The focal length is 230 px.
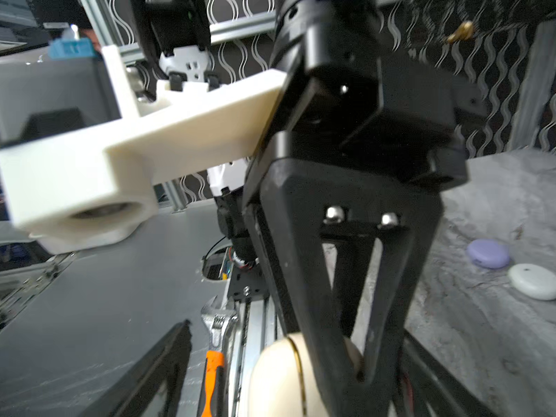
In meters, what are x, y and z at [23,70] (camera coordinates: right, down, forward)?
(-0.065, -0.033, 0.061)

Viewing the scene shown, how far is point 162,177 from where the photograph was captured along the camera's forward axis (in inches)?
3.71

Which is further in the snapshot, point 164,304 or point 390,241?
point 164,304

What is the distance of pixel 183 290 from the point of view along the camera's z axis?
16.71 inches

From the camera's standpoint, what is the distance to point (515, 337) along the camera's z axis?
0.845 ft

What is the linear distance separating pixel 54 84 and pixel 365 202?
0.093m

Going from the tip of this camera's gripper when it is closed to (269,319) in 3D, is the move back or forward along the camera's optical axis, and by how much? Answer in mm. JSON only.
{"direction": "forward", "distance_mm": 249}

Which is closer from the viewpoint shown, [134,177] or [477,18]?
[134,177]

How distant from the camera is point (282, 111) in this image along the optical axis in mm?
82

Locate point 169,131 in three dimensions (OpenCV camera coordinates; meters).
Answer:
(-0.034, -0.022, 0.073)

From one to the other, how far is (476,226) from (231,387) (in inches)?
18.29

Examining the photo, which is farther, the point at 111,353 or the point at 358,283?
the point at 111,353

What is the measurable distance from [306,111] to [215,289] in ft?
1.286

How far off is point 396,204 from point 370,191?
0.011m

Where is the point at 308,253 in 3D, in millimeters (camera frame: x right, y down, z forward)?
(9, 12, 69)

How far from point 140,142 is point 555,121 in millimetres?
932

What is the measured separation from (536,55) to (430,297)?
0.701m

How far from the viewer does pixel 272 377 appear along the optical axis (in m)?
0.076

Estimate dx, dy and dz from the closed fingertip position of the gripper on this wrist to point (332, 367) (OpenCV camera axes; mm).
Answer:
(14, -4, -26)

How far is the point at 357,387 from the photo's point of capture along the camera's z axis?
71 millimetres

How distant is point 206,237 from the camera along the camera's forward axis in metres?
0.550

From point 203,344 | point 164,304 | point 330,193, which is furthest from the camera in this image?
point 164,304

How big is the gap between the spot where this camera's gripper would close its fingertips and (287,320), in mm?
6

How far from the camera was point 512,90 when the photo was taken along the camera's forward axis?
603 millimetres

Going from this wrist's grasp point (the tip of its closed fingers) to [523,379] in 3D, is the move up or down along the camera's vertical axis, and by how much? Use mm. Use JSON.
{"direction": "down", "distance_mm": 111}

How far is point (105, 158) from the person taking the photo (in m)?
0.065

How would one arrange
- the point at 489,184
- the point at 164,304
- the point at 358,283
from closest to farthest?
the point at 358,283, the point at 164,304, the point at 489,184
